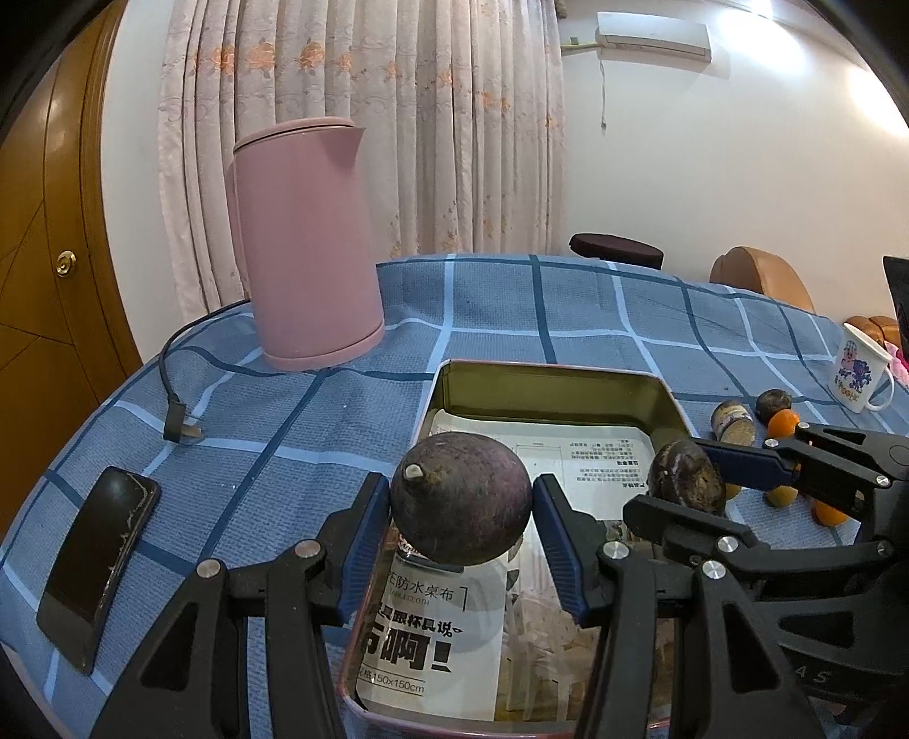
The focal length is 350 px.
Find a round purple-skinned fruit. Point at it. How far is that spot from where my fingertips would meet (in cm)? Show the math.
Where the fingertips would meet: at (457, 483), depth: about 13.1 cm
Round purple-skinned fruit: at (462, 496), depth: about 10.2 cm
Forward = object depth - fingertip depth = 10.2 - 13.1 = -2.9 cm
Right of the fingertips: about 0.1 cm
Down from the fingertips: about -0.4 cm
Straight-line distance = sqrt(forward^2 + right^2 + down^2) = sqrt((-2.9)^2 + 0.1^2 + (-0.4)^2) = 2.9 cm
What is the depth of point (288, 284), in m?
0.270
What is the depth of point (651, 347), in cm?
33.3
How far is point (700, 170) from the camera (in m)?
1.629
